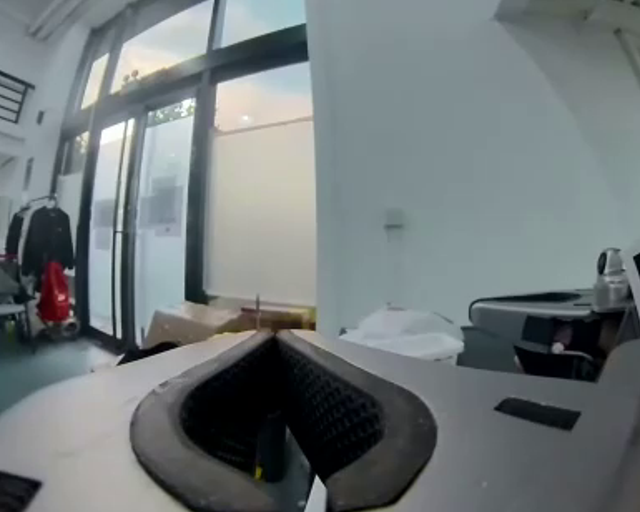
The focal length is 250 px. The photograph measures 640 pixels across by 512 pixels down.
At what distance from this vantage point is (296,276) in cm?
164.5

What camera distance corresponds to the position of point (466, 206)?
44.47 inches

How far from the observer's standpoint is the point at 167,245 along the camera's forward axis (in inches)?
71.81

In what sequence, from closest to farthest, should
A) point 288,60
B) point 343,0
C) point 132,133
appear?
point 343,0 → point 288,60 → point 132,133

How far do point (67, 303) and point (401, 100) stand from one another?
327.5 cm

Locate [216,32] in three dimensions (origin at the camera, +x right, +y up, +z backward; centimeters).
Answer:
(-88.4, 206.2, -161.7)

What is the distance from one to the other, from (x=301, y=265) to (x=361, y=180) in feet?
2.247

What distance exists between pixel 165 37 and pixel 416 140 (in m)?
2.942

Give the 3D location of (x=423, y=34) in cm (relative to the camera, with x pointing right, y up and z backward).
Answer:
(65.4, 119.4, -107.0)

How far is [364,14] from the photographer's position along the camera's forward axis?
111.0cm

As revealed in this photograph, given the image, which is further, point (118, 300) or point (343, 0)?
point (118, 300)

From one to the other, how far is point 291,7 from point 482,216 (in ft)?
7.335

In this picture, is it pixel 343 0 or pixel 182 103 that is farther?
pixel 182 103

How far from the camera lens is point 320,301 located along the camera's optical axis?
125.6 cm

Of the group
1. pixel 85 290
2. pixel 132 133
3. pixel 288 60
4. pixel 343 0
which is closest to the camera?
pixel 343 0

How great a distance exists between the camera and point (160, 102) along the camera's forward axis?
177.8 centimetres

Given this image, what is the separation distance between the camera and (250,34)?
5.339ft

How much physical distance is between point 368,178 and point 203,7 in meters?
2.740

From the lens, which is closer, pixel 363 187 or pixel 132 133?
pixel 363 187

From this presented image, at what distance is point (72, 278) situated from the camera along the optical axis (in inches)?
79.13

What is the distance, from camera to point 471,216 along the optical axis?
3.705ft

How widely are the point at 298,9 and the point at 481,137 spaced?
1.850 meters

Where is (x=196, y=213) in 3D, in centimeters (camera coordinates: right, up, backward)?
(-92.4, 30.1, -172.9)
